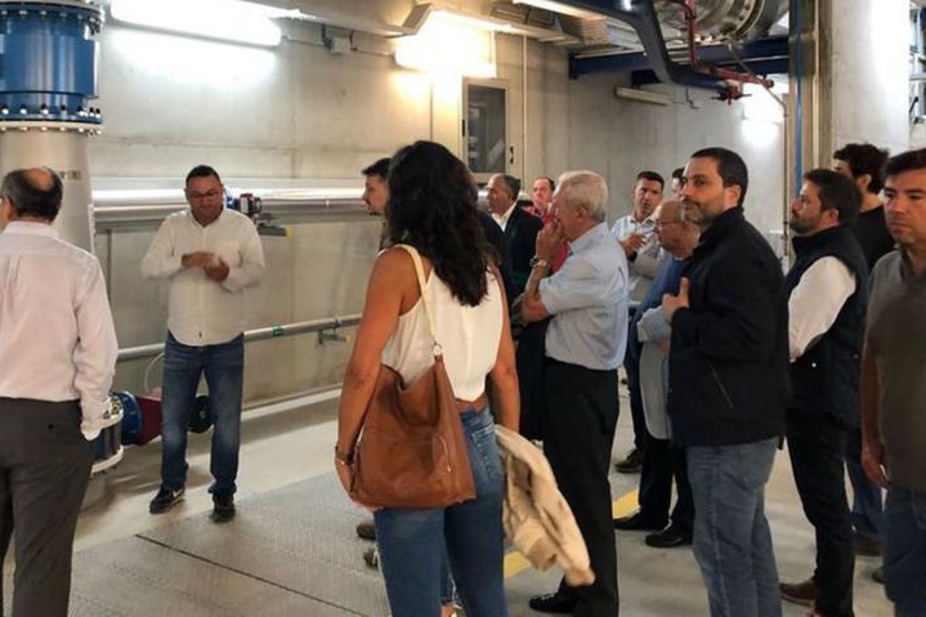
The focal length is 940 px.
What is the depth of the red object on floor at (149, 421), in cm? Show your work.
Opposite edges: (149, 394), (149, 443)
Physical size ≈ 24.6 cm
Size in the image = 443 - 394 = 49 px
Distance from the camera = focal length × physical size / size in the image = 940 × 24.6 / 49 = 471.9 cm
